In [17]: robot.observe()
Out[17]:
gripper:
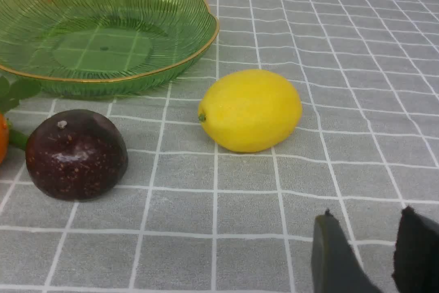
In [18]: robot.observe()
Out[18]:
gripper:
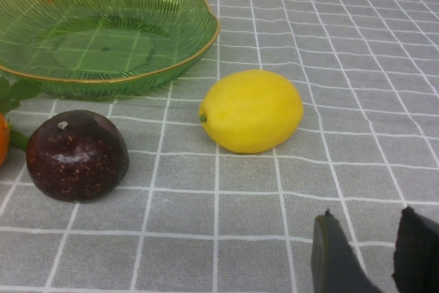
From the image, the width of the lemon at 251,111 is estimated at 8.0 cm.
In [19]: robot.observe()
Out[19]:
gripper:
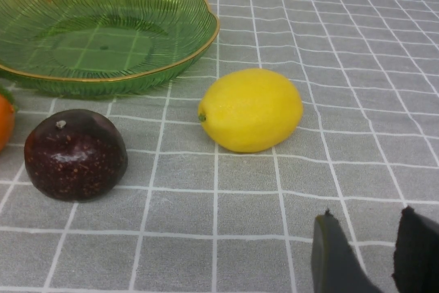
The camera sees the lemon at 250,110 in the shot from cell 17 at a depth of 27.3 cm.
